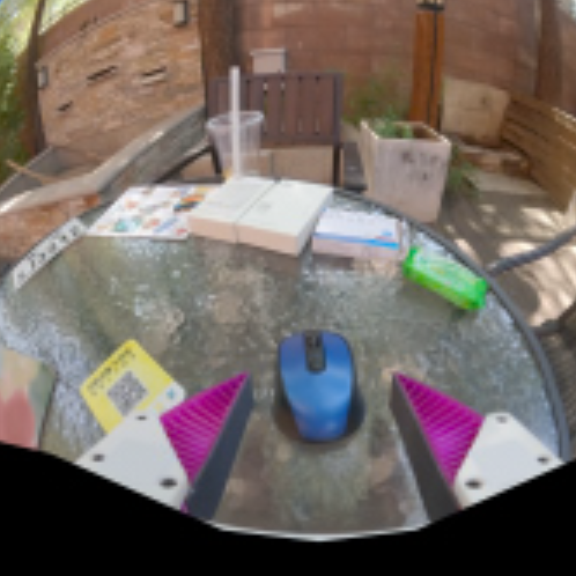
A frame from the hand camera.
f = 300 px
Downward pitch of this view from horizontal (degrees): 46°
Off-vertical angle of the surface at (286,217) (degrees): 89°
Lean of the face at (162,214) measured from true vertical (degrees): 90°
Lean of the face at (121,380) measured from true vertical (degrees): 89°
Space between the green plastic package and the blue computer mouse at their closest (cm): 11.4 centimeters
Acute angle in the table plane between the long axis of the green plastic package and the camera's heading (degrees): 41°
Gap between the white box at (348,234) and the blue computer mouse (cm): 12.7 centimeters
